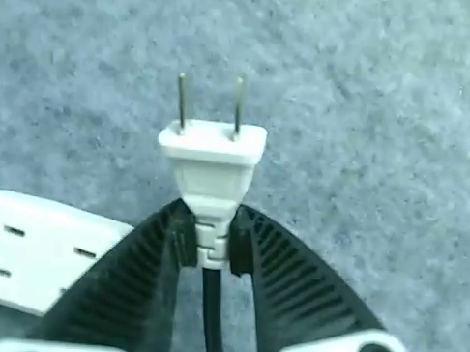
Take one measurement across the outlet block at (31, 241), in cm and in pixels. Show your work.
Physical size ≈ 3.6 cm
Edges: (11, 306), (45, 199)
Size in the image = sqrt((45 - 11)^2 + (306 - 199)^2) = 112 px
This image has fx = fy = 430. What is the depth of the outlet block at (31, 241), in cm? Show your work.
Distance = focal length * physical size / size in the image = 430 * 3.6 / 112 = 13.8 cm
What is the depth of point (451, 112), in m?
0.163
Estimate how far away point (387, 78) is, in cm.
16.2
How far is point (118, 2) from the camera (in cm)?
15.7
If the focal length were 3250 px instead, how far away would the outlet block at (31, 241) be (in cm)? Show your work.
Distance = focal length * physical size / size in the image = 3250 * 3.6 / 112 = 104.5 cm
